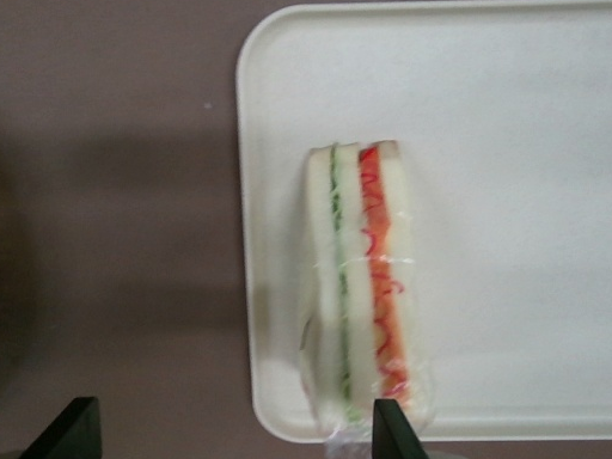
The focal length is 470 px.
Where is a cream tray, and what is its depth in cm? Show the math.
Pixel: (534, 201)
Edge pixels: (444, 1), (448, 440)
Size in the image = √((448 − 444)² + (440 − 1)²) = 439 px
Actual size ≈ 27.5 cm
Depth = focal length × actual size / size in the image = 470 × 27.5 / 439 = 29.4 cm
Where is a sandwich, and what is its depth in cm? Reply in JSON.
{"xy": [363, 282], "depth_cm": 22.2}
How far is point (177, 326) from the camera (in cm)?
30.4
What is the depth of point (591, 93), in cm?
24.9
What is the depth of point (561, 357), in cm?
30.4
